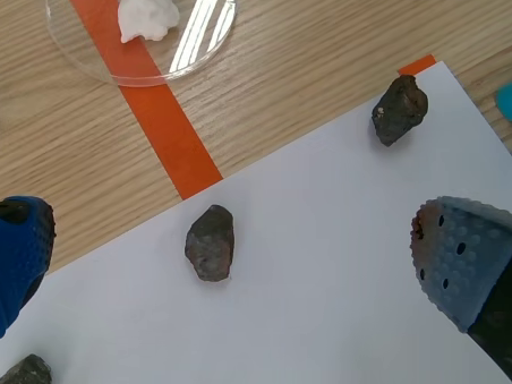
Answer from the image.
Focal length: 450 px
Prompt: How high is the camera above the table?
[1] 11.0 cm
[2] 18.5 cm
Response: 2

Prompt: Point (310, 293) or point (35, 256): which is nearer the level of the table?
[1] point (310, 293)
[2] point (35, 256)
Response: 1

